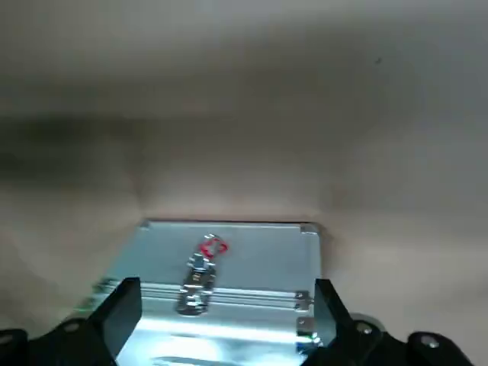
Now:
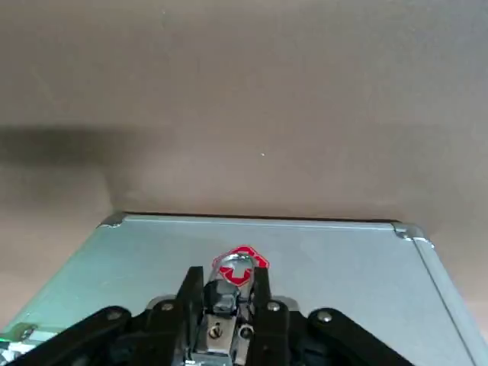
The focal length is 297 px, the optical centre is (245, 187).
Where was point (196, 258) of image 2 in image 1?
[191, 247]
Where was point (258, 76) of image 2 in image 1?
[218, 151]
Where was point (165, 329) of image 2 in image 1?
on the gripper
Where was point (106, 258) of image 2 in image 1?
[143, 248]
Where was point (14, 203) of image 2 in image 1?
[82, 216]
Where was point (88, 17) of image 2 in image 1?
[128, 123]
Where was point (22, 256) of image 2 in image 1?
[84, 248]
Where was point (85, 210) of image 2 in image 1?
[125, 219]
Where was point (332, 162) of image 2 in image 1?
[263, 192]
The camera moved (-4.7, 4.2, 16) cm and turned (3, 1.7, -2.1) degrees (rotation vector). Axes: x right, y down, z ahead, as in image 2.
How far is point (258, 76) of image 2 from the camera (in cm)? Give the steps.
In image 1: (218, 151)
Lens distortion: small
With the camera's turn undone = (218, 151) rotated by (-3, -1.7, 2.1) degrees = (210, 165)
Shift in y = 165 - 76 = 89 px
Pixels from centre = 165 - 187 = -22 px
Depth = (focal length * move down - pixels from centre * move ahead) / shift = (297 * 4.2 - (-22) * 16) / 89 = (1247.4 - (-352)) / 89 = 1599.4 / 89 = 18.0 cm
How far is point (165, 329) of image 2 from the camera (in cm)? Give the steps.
In image 1: it moves with the camera, so can't triangulate
Depth ~ 9.1 cm
